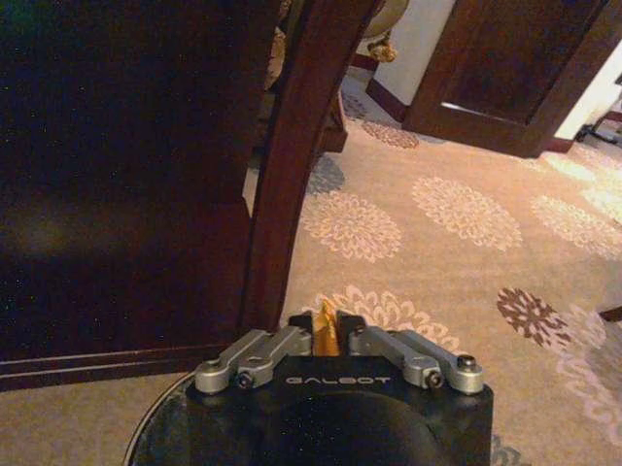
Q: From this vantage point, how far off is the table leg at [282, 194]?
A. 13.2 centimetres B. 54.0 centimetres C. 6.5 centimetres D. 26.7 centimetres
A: B
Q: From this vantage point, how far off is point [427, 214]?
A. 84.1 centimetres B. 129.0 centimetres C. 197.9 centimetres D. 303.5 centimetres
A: B
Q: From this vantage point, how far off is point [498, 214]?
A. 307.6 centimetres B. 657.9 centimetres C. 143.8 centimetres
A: C
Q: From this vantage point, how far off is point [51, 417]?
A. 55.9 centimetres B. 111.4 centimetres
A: A
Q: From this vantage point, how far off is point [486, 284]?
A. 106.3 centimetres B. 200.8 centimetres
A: A
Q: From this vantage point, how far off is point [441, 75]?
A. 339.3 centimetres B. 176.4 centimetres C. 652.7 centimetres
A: B
